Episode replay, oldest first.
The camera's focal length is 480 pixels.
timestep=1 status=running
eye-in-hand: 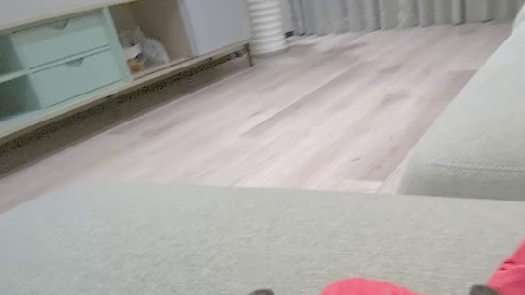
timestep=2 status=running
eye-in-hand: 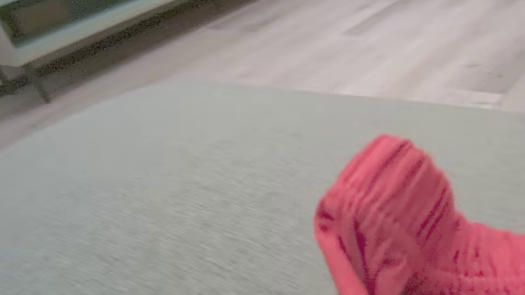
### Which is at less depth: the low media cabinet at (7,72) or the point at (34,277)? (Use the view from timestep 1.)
point at (34,277)

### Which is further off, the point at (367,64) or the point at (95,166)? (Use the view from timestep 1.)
point at (367,64)

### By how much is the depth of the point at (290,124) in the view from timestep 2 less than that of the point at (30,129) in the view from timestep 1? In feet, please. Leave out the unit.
7.1

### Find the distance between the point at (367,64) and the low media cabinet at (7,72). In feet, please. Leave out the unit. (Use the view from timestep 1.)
5.3

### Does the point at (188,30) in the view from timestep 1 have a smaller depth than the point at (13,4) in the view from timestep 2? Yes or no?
No.

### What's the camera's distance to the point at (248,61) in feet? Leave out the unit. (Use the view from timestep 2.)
5.7

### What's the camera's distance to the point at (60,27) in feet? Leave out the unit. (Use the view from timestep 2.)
6.7

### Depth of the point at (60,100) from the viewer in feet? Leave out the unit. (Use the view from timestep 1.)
7.3

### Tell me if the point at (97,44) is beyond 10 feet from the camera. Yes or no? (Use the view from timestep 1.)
No.

